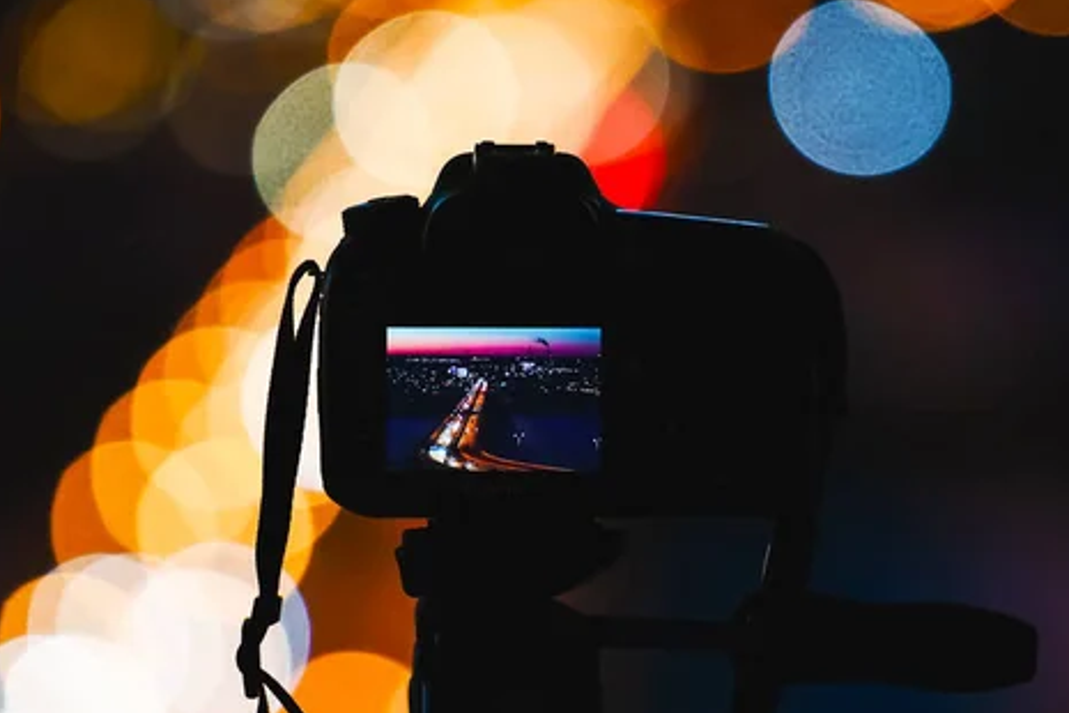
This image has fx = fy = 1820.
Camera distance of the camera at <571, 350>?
18.1 inches

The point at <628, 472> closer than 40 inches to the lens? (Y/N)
Y

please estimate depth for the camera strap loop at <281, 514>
18.3 inches

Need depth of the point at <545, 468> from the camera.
18.0 inches

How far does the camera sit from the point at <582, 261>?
18.0 inches

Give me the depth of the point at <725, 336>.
18.3 inches

